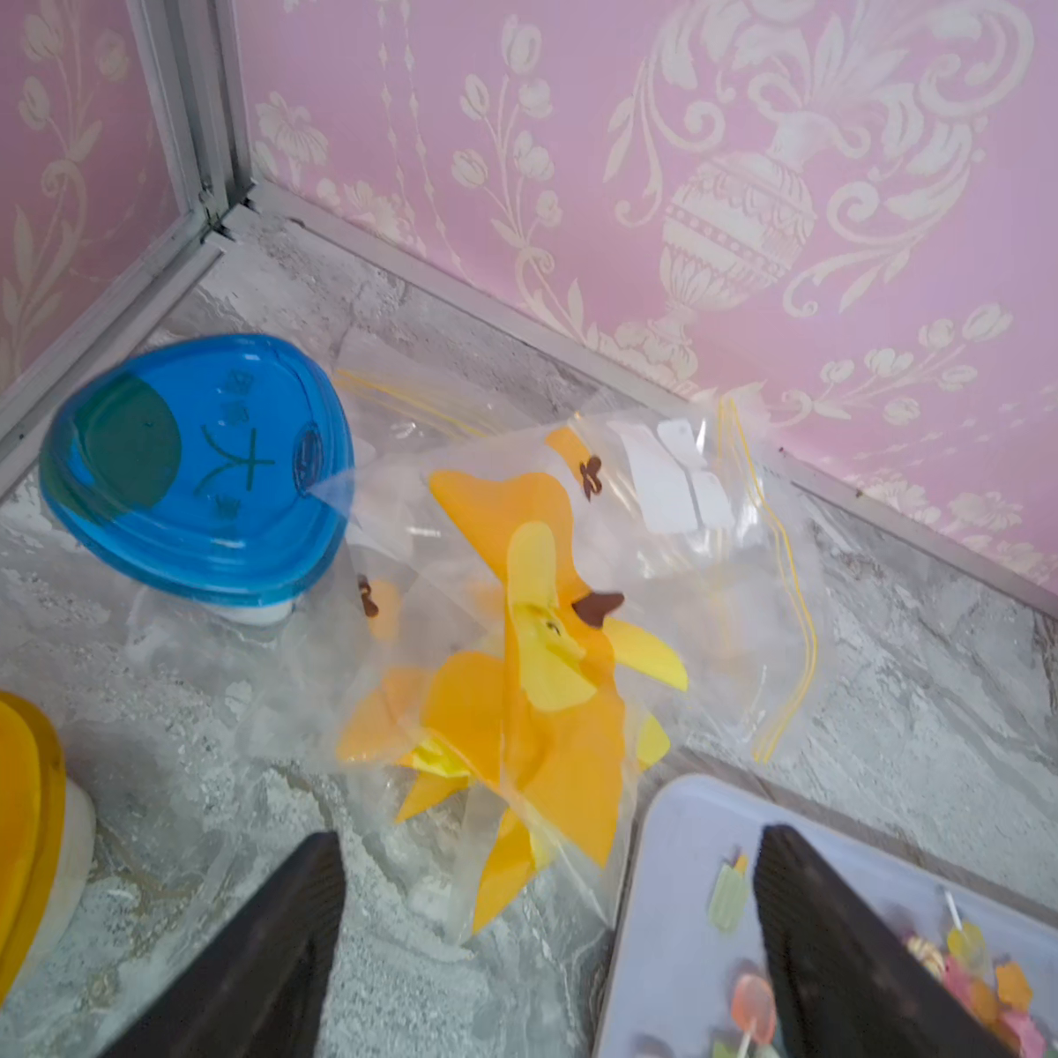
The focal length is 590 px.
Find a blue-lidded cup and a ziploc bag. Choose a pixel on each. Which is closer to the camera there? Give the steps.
Blue-lidded cup: pixel (190, 468), depth ≈ 20.5 cm
Ziploc bag: pixel (539, 642), depth ≈ 17.2 cm
Compare the depths: 17.2 < 20.5
Answer: ziploc bag
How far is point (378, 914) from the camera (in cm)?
25.5
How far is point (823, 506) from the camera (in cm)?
43.7
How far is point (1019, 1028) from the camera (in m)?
0.309
